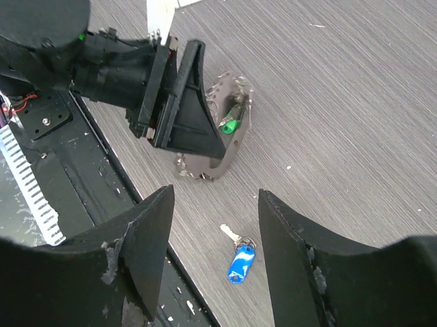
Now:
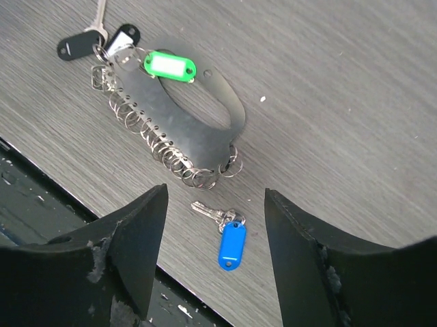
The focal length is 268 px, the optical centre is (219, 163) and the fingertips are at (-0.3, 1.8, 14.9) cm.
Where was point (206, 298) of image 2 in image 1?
[210, 302]
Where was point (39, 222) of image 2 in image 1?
[110, 206]
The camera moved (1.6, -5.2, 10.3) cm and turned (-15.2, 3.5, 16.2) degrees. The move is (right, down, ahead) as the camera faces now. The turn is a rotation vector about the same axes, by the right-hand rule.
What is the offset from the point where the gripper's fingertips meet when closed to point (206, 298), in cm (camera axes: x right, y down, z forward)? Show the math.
Match in image 1: (210, 302)
Lens distortion: small
With the camera's turn undone = (210, 302) rotated by (15.2, -3.5, -16.2) degrees = (221, 221)
Shift in y = 221 − 298 = -77 px
Pixels from centre = 221 − 163 = 58 px
Depth = (focal length × move down − pixels from centre × move ahead) / shift = (268 × (-5.2) − 58 × 10.3) / (-77) = (-1393.6 − 597.4) / (-77) = -1991 / (-77) = 25.9 cm
Right of the camera ≈ -1.3 cm
Down from the camera ≈ 13.3 cm
Offset = (right, down, depth) − fingertips = (-1.3, 13.3, 25.9) − (-0.3, 1.8, 14.9) = (-1.0, 11.5, 11.0) cm
Between the fingers? no
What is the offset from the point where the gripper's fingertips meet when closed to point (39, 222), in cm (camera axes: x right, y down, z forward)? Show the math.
Match in image 1: (110, 206)
Lens distortion: small
With the camera's turn undone = (110, 206) rotated by (15.2, -3.5, -16.2) degrees = (100, 167)
Shift in x = 100 − 39 = 61 px
Pixels from centre = 100 − 219 = -119 px
Depth = (focal length × move right − pixels from centre × move ahead) / shift = (268 × 1.6 − (-119) × 10.3) / 61 = (428.8 − (-1225.7)) / 61 = 1654.5 / 61 = 27.1 cm
Right of the camera ≈ -18.4 cm
Down from the camera ≈ 6.1 cm
Offset = (right, down, depth) − fingertips = (-18.4, 6.1, 27.1) − (-0.3, 1.8, 14.9) = (-18.1, 4.3, 12.2) cm
Between the fingers? no
